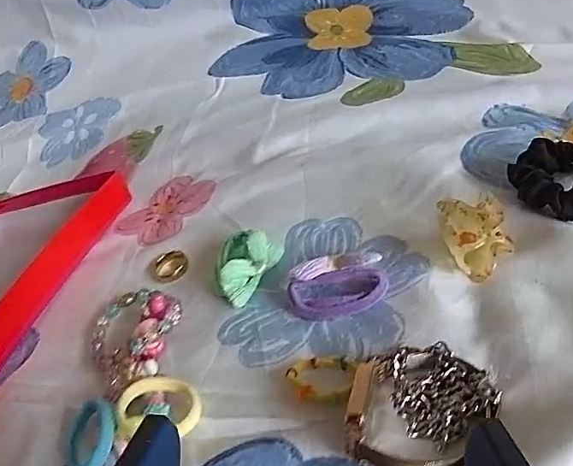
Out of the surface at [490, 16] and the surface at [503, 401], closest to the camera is the surface at [503, 401].
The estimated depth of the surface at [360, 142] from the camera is 36.6 cm.
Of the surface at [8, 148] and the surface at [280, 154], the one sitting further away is the surface at [8, 148].
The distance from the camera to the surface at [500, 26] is 47.3 cm.
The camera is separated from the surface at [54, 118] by 58.1 cm.
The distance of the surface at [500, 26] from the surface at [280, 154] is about 28.1 cm.
